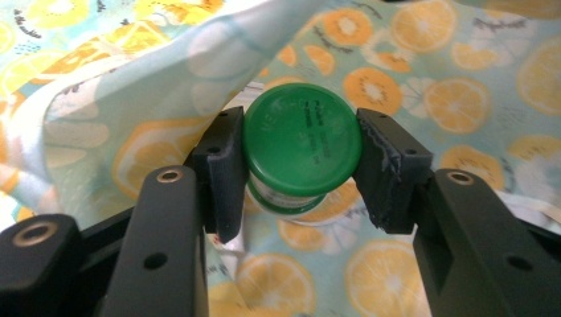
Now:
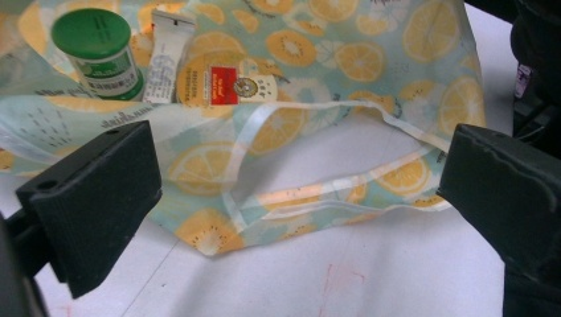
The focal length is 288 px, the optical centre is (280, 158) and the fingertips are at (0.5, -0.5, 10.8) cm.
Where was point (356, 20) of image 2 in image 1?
[452, 49]
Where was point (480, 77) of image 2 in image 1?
out of view
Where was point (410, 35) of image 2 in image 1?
[531, 75]
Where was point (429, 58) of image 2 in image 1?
[556, 109]
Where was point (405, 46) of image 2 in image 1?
[521, 89]
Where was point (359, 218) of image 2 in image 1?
out of view
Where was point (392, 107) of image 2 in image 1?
[501, 176]
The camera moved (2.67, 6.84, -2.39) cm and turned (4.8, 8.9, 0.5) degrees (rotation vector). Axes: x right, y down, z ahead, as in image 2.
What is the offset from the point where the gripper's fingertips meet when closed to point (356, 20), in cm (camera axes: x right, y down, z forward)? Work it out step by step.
Same point in image 1: (452, 49)
Lens distortion: small
With the camera's turn undone = (452, 49) rotated by (-4.8, -8.9, -0.5) degrees = (392, 81)
Shift in y = 81 - 20 = 61 px
Pixels from centre = 81 - 158 = -77 px
Depth = (focal length · move down - pixels from centre · move ahead) / shift = (288 · 6.84 - (-77) · (-2.39)) / 61 = (1969.92 - 184.03) / 61 = 1785.89 / 61 = 29.3 cm
Right of the camera ≈ 7.8 cm
Down from the camera ≈ -14.2 cm
From the fingertips = (right, down, depth) - fingertips = (7.8, -14.2, 29.3) - (0.5, -0.5, 10.8) = (7.3, -13.7, 18.5) cm
Would closing now pinch that exact spot? no
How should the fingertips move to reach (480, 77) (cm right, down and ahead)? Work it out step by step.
Same point in image 1: out of view, so can't triangulate
Depth by eye ≈ 22.9 cm
Right of the camera ≈ 16.1 cm
Down from the camera ≈ -6.6 cm
From the fingertips = (right, down, depth) - fingertips = (16.1, -6.6, 22.9) - (0.5, -0.5, 10.8) = (15.6, -6.1, 12.1) cm
Would closing now pinch that exact spot? no
